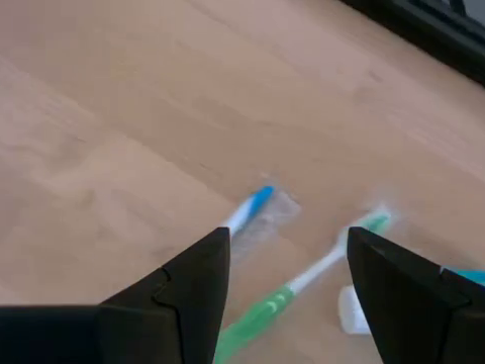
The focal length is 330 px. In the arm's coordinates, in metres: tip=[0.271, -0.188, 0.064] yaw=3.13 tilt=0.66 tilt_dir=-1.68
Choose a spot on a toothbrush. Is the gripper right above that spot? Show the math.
Toothbrush: pixel (250, 327)
Spot straight below the gripper: (267, 255)
Gap right in the picture ≈ -0.009 m
Gap up in the picture ≈ -0.036 m
Picture right, in the arm's axes = (cos(yaw), sin(yaw)) = (cos(3.13), sin(3.13)) = (-1.000, 0.012)
Picture up, in the arm's axes = (-sin(yaw), cos(yaw)) = (-0.012, -1.000)
Move = gap right × picture right + gap up × picture up = -0.009 × (-1.000, 0.012) + (-0.036) × (-0.012, -1.000) = (0.009, 0.036) m
Target = tip + move = (0.271, -0.188) + (0.009, 0.036) = (0.280, -0.152) m
Length of the move = √(0.009² + 0.036²) = 0.037 m
Lined up (within 0.02 m)? 0.037 ≥ 0.02, so no
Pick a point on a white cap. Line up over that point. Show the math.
White cap: pixel (355, 327)
Spot straight below the gripper: (267, 255)
Gap right in the picture ≈ 0.046 m
Gap up in the picture ≈ -0.036 m
Picture right, in the arm's axes = (cos(yaw), sin(yaw)) = (cos(3.13), sin(3.13)) = (-1.000, 0.012)
Picture up, in the arm's axes = (-sin(yaw), cos(yaw)) = (-0.012, -1.000)
Move = gap right × picture right + gap up × picture up = 0.046 × (-1.000, 0.012) + (-0.036) × (-0.012, -1.000) = (-0.046, 0.037) m
Target = tip + move = (0.271, -0.188) + (-0.046, 0.037) = (0.225, -0.151) m
Length of the move = √((-0.046)² + 0.037²) = 0.059 m
Lined up before moving (within 0.02 m)? 0.059 ≥ 0.02, so no
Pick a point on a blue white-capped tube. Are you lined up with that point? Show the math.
Blue white-capped tube: pixel (254, 203)
Spot straight below the gripper: (267, 255)
Gap right in the picture ≈ -0.007 m
Gap up in the picture ≈ 0.026 m
Picture right, in the arm's axes = (cos(yaw), sin(yaw)) = (cos(3.13), sin(3.13)) = (-1.000, 0.012)
Picture up, in the arm's axes = (-sin(yaw), cos(yaw)) = (-0.012, -1.000)
Move = gap right × picture right + gap up × picture up = -0.007 × (-1.000, 0.012) + 0.026 × (-0.012, -1.000) = (0.007, -0.026) m
Target = tip + move = (0.271, -0.188) + (0.007, -0.026) = (0.278, -0.214) m
Length of the move = √(0.007² + (-0.026)²) = 0.027 m
Lined up (within 0.02 m)? 0.027 ≥ 0.02, so no
